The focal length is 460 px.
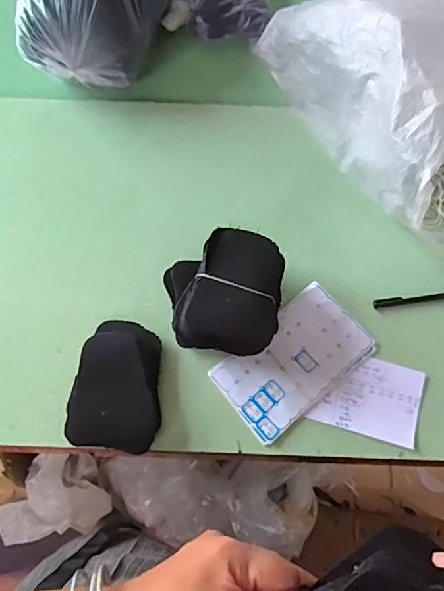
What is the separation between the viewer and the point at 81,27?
624 millimetres

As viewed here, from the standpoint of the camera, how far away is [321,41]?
0.624 metres

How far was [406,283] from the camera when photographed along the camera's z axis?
65.6 cm

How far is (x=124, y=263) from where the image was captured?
25.73 inches

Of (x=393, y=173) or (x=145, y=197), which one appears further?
(x=145, y=197)

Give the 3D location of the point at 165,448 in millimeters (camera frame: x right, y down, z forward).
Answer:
(-74, 199, 594)

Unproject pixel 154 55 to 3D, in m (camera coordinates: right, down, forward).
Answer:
(-0.108, -0.383, 0.728)

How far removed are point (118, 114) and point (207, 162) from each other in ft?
0.506

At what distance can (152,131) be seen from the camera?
66.8 cm

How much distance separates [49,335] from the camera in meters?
0.642

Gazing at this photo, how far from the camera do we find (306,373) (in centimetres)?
61.8

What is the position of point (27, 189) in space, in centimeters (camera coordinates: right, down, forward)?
(-28.7, -15.6, 67.7)

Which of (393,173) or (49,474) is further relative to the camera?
(49,474)

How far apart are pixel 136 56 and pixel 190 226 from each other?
25.8cm

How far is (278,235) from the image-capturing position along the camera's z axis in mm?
648

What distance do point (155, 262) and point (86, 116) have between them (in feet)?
0.813

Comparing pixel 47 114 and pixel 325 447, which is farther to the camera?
pixel 47 114

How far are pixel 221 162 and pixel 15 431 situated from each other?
1.521 ft

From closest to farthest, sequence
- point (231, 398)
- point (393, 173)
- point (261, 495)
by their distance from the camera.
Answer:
point (393, 173) → point (231, 398) → point (261, 495)

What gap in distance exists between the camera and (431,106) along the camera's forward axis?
511 mm

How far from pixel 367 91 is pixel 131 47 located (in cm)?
32.9

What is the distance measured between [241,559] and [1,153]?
2.172 feet

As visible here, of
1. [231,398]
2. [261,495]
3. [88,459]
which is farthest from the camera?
[88,459]
